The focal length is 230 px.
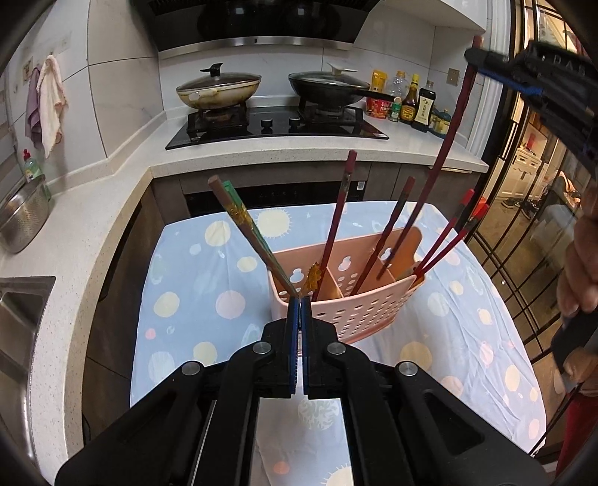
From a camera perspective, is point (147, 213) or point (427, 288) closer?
point (427, 288)

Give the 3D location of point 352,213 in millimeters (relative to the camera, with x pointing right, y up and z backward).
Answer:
(109, 60, -465)

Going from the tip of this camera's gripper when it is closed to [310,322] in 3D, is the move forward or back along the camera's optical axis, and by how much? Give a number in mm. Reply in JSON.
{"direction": "back", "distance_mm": 32}

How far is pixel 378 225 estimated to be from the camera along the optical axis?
0.468m

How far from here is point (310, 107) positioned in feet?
2.607

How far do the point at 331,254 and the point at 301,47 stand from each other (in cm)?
107.3

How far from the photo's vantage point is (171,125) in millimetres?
794

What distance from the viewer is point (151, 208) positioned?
551 millimetres

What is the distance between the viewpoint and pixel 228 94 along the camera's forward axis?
607 mm

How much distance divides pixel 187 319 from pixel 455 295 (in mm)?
458

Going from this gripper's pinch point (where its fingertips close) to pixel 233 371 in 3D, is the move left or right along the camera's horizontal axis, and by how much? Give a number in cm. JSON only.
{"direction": "left", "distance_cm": 2.1}

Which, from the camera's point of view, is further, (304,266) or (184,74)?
(184,74)

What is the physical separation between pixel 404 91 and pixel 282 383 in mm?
1299

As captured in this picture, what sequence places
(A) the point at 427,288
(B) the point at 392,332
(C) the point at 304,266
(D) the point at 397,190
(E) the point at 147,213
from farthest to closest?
(D) the point at 397,190 → (E) the point at 147,213 → (A) the point at 427,288 → (B) the point at 392,332 → (C) the point at 304,266

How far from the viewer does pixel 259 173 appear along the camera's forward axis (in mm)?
629

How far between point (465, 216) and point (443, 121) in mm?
502

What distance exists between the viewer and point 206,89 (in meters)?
0.559

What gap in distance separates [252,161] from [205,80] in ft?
1.251

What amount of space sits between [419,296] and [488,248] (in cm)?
92.7

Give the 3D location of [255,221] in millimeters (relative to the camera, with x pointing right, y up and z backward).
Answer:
(-83, 39, -429)

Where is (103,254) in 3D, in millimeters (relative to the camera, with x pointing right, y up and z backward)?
(-360, -21, -306)

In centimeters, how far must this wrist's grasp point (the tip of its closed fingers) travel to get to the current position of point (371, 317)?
15.1

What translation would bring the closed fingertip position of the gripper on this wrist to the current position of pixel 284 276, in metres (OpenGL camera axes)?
(-0.014, 0.003, -0.079)

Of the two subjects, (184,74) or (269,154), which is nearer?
(269,154)

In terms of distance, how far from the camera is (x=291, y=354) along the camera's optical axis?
78mm

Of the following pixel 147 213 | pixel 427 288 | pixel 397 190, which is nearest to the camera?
pixel 427 288

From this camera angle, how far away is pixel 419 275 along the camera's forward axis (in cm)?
25.3
